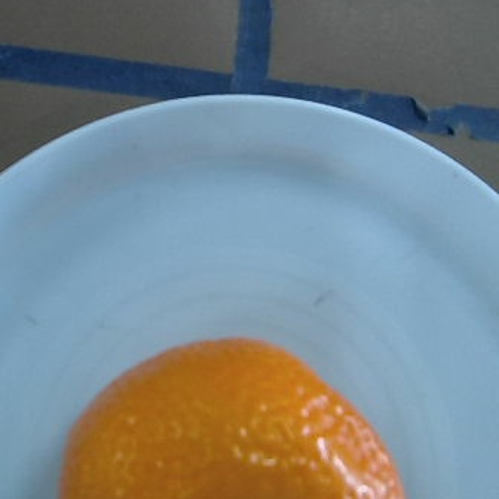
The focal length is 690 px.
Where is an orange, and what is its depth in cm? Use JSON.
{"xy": [220, 441], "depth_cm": 13.4}
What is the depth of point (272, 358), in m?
0.151
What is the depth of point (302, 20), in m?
0.194
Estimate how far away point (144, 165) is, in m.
0.172
